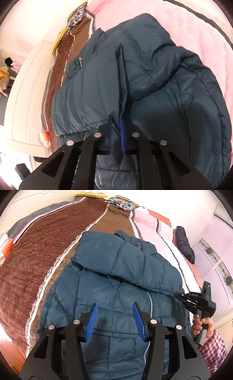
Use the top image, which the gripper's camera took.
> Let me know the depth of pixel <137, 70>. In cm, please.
13.0 centimeters
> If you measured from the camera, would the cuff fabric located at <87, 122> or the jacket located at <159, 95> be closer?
The jacket
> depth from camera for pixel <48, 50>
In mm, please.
999 millimeters
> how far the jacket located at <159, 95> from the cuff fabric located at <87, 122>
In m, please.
0.135 meters
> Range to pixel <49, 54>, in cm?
99.7 centimeters
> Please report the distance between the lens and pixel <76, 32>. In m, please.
0.769 meters
